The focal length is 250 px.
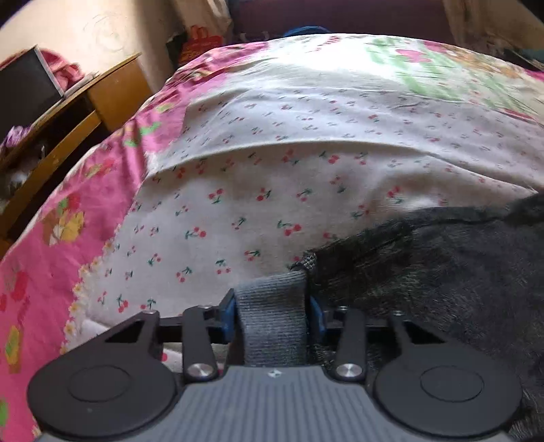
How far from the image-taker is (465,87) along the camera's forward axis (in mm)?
323

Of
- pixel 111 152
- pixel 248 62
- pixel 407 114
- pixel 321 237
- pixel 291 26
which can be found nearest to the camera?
pixel 321 237

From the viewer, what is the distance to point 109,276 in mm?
209

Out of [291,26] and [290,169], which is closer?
[290,169]

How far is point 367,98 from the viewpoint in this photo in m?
0.315

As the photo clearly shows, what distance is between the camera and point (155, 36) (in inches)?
55.18

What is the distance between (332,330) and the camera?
0.088 m

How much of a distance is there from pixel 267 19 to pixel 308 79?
1.630m

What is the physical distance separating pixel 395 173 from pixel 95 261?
0.324 meters

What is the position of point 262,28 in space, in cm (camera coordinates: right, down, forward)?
(-8.9, -154.2, 141.3)

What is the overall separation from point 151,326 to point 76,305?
0.702 feet

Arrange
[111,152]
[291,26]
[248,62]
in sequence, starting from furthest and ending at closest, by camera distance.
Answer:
[291,26] → [248,62] → [111,152]

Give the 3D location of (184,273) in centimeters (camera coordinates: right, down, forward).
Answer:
(-7.1, 3.0, 19.1)

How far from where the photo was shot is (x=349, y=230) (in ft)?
0.600

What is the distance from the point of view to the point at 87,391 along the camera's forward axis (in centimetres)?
4.0

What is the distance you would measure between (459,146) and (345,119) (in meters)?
0.145

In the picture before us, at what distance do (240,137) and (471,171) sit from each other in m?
0.251

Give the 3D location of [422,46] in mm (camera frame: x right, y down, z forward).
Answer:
(479, -613, 538)

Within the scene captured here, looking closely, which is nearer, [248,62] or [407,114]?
[407,114]

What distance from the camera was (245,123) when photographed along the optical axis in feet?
0.889

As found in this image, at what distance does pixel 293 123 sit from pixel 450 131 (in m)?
0.204

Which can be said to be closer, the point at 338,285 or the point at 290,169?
the point at 338,285

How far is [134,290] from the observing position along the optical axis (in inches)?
7.46
